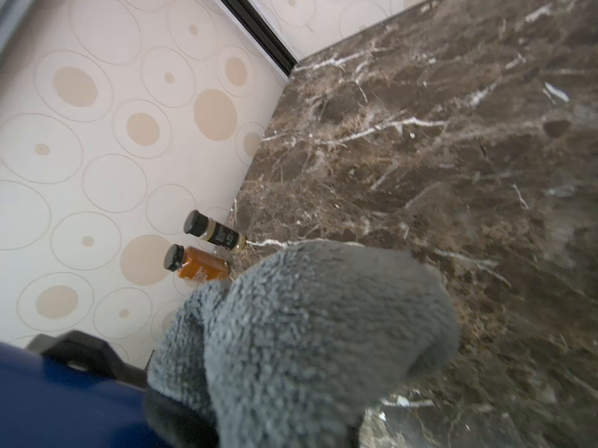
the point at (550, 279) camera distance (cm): 19.3
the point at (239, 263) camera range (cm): 45.5
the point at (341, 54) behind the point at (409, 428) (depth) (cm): 27.6
